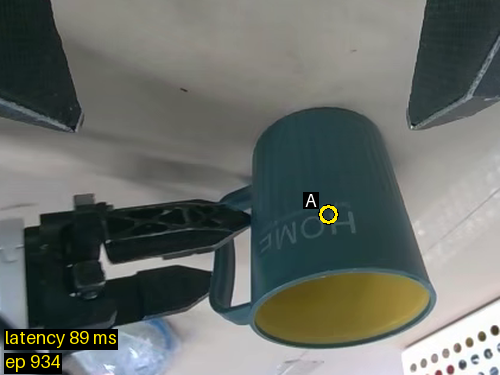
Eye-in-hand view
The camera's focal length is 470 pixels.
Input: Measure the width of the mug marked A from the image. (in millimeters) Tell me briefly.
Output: Somewhere near 72 mm.
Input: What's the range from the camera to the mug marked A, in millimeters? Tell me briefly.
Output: Its depth is about 192 mm.
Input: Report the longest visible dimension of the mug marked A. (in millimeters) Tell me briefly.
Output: Estimated 116 mm.
